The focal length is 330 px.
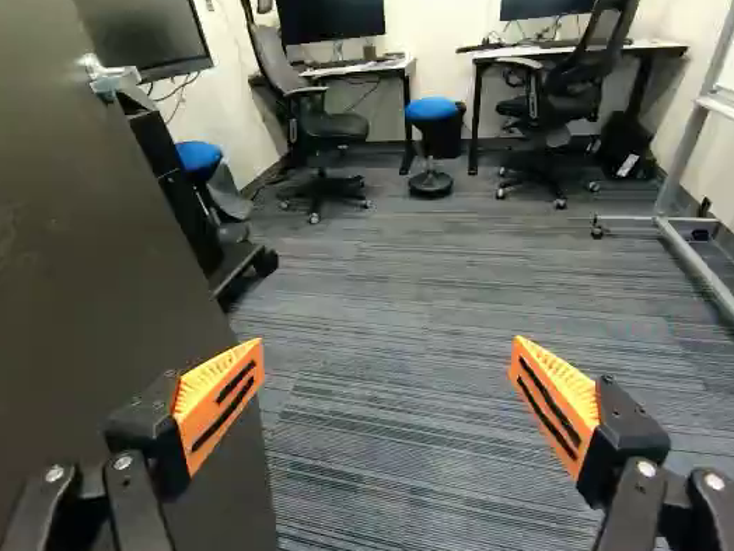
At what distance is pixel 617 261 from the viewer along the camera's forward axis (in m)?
1.549

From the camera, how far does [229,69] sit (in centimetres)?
232.5

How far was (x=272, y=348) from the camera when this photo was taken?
137.1 centimetres

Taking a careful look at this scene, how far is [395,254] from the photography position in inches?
70.97

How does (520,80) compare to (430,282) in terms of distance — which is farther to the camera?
(520,80)

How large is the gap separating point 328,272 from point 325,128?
2.923 ft

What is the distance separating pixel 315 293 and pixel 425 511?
99.4 centimetres

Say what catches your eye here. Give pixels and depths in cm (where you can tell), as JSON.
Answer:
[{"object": "whiteboard stand", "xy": [695, 261], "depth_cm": 133.1}, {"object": "dark door", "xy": [44, 243]}, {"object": "blue stool", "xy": [433, 131]}]

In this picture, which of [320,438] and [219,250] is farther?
[219,250]

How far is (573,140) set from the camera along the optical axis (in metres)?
2.620

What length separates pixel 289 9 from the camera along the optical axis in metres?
2.442

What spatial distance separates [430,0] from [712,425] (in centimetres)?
290.7

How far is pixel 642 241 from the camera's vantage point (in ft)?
5.395

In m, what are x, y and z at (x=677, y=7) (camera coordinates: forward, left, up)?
(1.941, -1.950, 1.685)

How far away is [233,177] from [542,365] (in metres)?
2.665

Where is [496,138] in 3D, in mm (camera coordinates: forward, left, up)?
(2858, -1130, 1205)

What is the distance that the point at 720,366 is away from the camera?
1.066 meters

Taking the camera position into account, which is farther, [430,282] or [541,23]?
[541,23]
